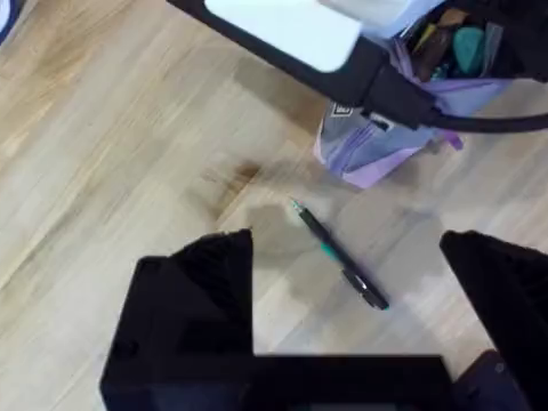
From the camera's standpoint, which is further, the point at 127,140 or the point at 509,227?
the point at 127,140

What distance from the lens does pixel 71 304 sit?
45.9cm

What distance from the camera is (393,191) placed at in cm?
42.7

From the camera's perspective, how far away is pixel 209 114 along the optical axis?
1.458 ft

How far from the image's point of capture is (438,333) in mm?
423

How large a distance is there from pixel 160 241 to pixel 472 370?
34.2 cm

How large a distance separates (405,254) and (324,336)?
0.388 feet

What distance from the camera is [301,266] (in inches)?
17.15

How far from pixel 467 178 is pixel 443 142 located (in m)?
0.043

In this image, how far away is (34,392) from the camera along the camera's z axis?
0.463m

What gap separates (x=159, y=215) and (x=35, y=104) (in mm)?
193

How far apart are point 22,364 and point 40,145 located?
0.254 metres

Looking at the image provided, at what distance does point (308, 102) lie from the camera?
43.5 centimetres

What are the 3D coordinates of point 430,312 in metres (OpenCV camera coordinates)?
(0.157, 0.107, 0.424)

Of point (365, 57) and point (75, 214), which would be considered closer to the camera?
point (365, 57)

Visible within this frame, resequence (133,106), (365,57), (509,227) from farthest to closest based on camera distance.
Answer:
(133,106)
(509,227)
(365,57)

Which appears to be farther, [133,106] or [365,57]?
[133,106]

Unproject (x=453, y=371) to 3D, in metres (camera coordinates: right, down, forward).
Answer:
(0.178, 0.165, 0.421)

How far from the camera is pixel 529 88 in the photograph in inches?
16.39

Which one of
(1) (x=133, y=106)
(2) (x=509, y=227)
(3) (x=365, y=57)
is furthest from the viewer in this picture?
(1) (x=133, y=106)

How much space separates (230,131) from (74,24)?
21.7cm

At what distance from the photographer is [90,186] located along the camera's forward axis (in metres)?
0.457

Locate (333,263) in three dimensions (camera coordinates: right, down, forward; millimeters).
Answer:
(62, 60, 433)
